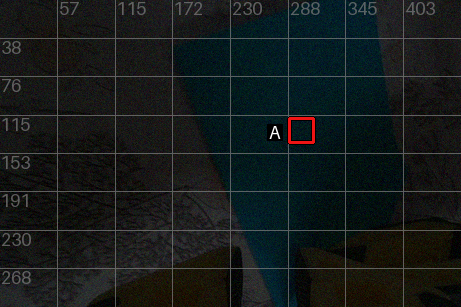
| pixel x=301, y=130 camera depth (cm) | 14.0 |
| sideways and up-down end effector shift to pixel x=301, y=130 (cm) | 1.5 right / 1.7 up |
